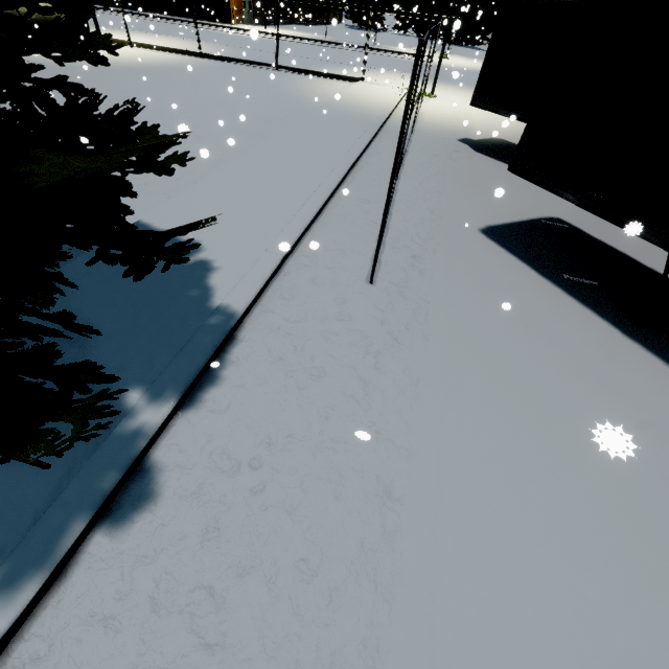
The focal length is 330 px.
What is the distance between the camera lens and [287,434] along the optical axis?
140 inches

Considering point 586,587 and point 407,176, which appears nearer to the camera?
point 586,587

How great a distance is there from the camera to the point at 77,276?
4.82 meters

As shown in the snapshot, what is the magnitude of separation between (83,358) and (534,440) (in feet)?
17.4

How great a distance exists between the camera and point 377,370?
4.30 metres

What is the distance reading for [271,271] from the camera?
530cm

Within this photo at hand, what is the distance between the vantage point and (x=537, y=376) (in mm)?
4617

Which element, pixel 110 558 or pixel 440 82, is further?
pixel 440 82

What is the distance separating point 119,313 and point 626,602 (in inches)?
240

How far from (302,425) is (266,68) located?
2376 cm

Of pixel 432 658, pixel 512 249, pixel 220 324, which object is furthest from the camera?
pixel 512 249

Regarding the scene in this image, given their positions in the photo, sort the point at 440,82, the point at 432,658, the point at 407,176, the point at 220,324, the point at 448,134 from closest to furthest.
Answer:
the point at 432,658 → the point at 220,324 → the point at 407,176 → the point at 448,134 → the point at 440,82

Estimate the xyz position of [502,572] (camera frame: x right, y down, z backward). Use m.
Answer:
(1.48, 2.09, -2.94)

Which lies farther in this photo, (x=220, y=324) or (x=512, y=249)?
(x=512, y=249)

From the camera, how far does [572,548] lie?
3131mm

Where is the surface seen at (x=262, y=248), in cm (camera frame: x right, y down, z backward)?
(-124, -150, -580)

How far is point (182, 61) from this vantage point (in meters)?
19.3

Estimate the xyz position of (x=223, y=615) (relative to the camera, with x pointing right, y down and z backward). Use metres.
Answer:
(-0.83, 2.08, -2.48)

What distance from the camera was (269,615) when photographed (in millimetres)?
2508

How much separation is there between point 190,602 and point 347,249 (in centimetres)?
542

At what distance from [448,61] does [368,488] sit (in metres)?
45.2

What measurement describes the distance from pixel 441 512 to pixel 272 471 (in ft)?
5.55

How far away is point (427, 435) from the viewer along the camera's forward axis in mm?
3824
